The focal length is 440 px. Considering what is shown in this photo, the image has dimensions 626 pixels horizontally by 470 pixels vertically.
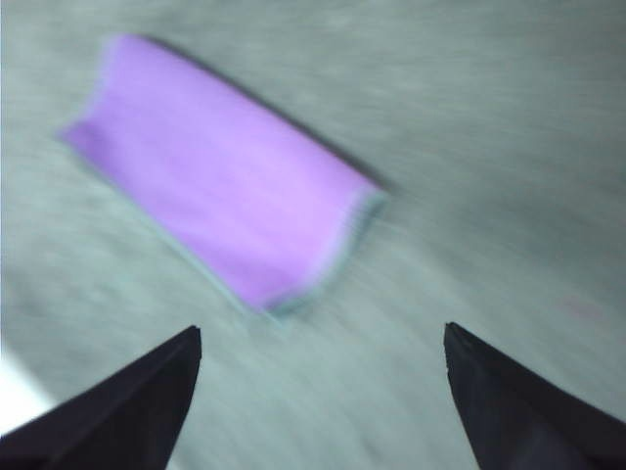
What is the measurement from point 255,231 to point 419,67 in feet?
0.460

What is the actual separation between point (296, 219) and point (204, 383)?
0.128 meters

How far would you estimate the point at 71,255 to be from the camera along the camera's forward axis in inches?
14.20

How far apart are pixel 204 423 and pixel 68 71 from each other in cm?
31.2

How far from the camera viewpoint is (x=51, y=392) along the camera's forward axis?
1.170 feet

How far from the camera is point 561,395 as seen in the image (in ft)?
0.280

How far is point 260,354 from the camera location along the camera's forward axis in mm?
283

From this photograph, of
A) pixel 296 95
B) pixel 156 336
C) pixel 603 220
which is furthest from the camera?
pixel 156 336

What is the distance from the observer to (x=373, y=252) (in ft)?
0.846

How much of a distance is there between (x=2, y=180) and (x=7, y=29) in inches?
5.99

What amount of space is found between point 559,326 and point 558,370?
2.1cm

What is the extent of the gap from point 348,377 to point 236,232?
0.117 m

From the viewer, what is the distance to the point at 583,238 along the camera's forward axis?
215 millimetres

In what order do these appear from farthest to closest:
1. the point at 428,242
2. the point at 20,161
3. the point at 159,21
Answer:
1. the point at 20,161
2. the point at 159,21
3. the point at 428,242

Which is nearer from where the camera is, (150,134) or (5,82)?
(150,134)

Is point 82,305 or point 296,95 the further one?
point 82,305

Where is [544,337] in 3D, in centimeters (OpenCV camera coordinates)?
(11.0, 5.1, 21.9)

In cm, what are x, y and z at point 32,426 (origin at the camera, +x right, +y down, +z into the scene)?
(-4.9, 3.2, 7.4)

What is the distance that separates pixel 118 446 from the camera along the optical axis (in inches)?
3.23

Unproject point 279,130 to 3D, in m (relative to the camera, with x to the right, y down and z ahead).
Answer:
(-0.027, -0.065, 0.281)

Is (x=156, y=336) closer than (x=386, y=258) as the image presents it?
No

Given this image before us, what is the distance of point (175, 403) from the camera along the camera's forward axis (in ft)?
0.347

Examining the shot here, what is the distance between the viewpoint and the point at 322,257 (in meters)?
0.267
